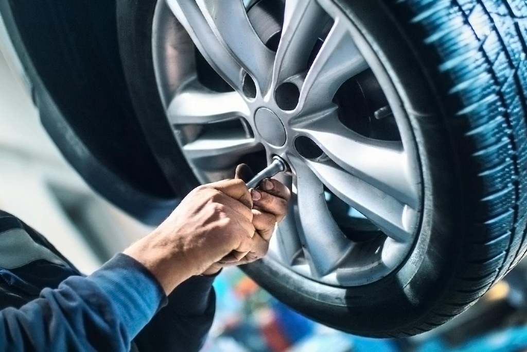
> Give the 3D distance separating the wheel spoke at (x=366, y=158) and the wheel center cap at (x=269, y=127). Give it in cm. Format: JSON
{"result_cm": 15.4}
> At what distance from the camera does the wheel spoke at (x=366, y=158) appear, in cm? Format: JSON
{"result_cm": 89.7}
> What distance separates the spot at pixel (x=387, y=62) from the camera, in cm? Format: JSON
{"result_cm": 79.7}
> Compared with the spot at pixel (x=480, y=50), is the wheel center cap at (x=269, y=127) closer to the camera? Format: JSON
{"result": false}
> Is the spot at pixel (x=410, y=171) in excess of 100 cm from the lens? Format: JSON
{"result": false}
